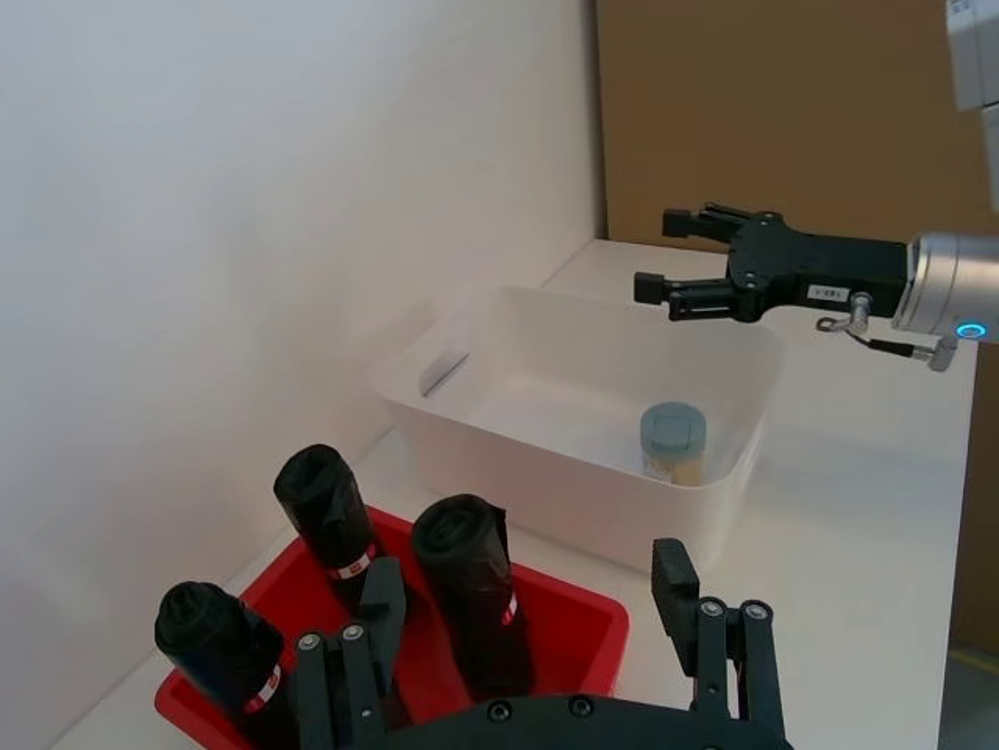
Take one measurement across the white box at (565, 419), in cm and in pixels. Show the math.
True size ≈ 21.8 cm
Endpoints: (536, 532), (598, 300)
Size in pixels = sqrt((598 - 536)^2 + (532 - 300)^2) = 240 px
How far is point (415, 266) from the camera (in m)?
0.641
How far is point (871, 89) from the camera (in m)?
0.698
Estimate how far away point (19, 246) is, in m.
0.347
